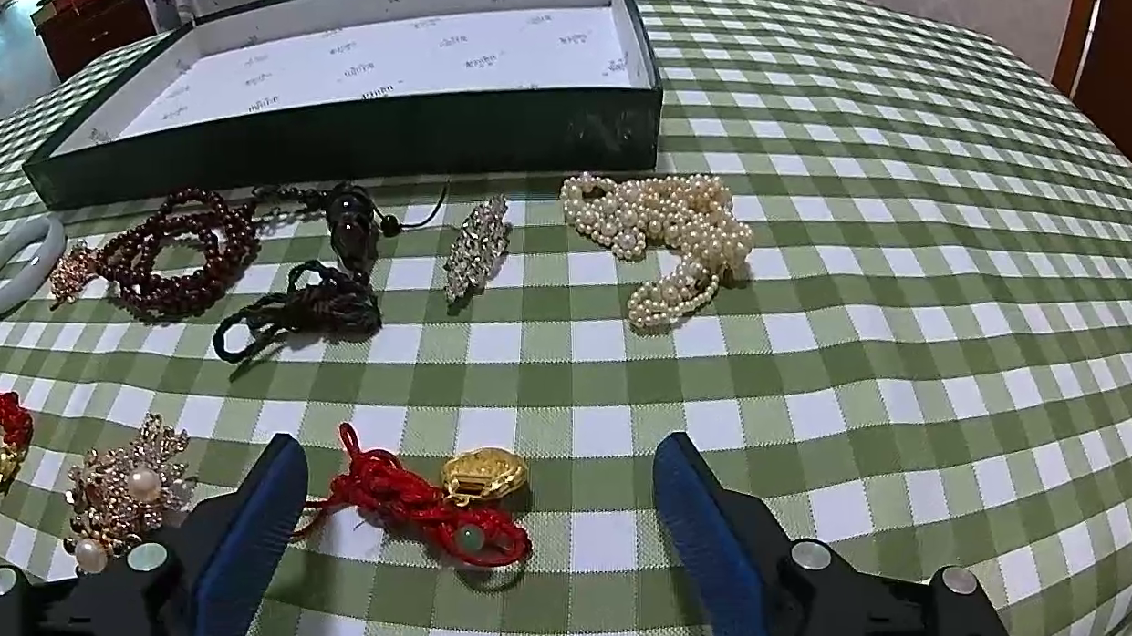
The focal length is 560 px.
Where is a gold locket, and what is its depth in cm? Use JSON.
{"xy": [487, 475], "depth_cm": 11.9}
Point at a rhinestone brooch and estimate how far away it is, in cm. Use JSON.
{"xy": [478, 250], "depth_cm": 17.4}
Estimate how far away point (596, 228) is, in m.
0.179
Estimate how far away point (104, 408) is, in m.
0.153
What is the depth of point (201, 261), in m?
0.200
